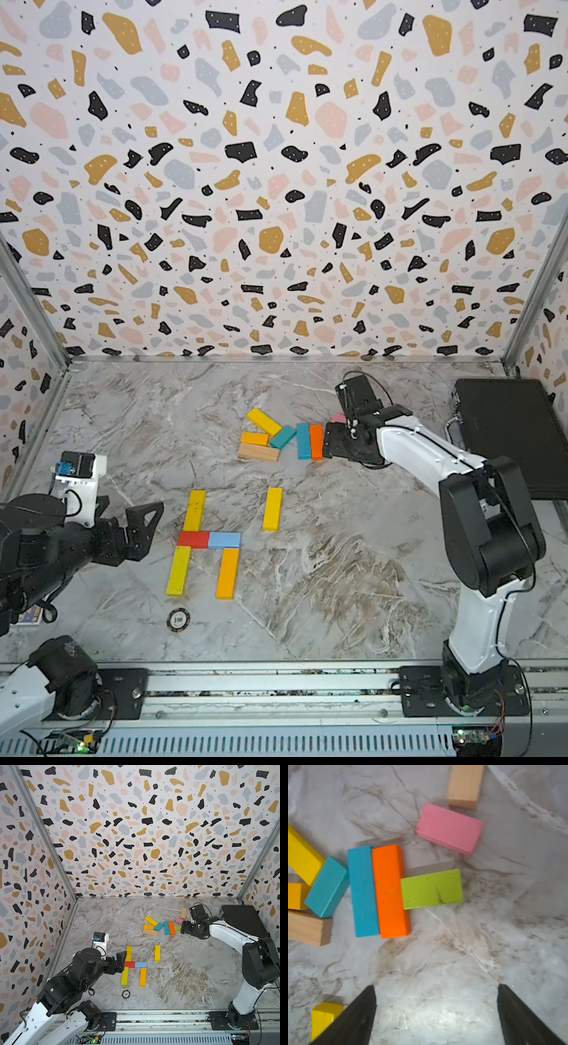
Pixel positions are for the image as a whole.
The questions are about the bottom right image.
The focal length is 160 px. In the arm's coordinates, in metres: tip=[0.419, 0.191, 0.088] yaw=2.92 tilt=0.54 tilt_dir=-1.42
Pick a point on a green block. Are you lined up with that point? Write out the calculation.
Green block: at (432, 888)
Going straight down, the gripper lands at: (452, 959)
Offset right in the picture ≈ -0.018 m
Offset up in the picture ≈ 0.067 m
Picture right, in the arm's axes = (cos(yaw), sin(yaw)) = (cos(2.92), sin(2.92)) = (-0.976, 0.220)
Picture up, in the arm's axes = (-sin(yaw), cos(yaw)) = (-0.220, -0.976)
Move = offset right * picture right + offset up * picture up = -0.018 * (-0.976, 0.220) + 0.067 * (-0.220, -0.976) = (0.003, -0.069) m
Goal = tip + move = (0.419, 0.191) + (0.003, -0.069) = (0.422, 0.122) m
Distance to move = sqrt(0.003^2 + (-0.069)^2) = 0.069 m
Lined up (within 0.02 m)? 0.069 >= 0.02, so no
